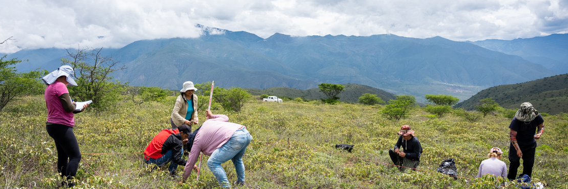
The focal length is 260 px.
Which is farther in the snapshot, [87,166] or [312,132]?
[312,132]

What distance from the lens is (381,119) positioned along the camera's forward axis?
17.6 metres

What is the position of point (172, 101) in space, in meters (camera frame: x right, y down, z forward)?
(-7.55, 0.50, 17.50)

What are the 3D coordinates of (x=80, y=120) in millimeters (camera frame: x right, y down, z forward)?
(-7561, 960, 9648)

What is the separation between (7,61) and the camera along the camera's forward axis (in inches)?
456

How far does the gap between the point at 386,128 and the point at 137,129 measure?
10693mm

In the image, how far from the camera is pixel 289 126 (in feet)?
39.3

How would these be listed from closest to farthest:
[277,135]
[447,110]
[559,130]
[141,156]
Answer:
[141,156]
[277,135]
[559,130]
[447,110]

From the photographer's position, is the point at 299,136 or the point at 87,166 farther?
the point at 299,136

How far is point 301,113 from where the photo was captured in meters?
19.8

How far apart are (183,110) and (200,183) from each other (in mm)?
1970

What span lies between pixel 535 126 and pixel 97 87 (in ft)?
50.3

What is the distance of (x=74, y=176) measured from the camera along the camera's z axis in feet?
13.2

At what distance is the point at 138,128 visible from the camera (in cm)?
792

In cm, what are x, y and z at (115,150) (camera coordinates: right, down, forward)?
(-413, 138, 635)

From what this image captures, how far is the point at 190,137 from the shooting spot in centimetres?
444

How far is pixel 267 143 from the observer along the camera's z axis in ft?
26.8

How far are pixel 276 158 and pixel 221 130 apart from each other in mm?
2614

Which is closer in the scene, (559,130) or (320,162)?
(320,162)

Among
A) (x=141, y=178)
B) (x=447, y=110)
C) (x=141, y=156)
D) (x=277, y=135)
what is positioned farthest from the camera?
(x=447, y=110)

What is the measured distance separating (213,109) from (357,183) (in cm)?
1353

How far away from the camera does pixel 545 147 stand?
9.67 metres

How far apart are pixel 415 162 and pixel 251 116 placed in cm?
902
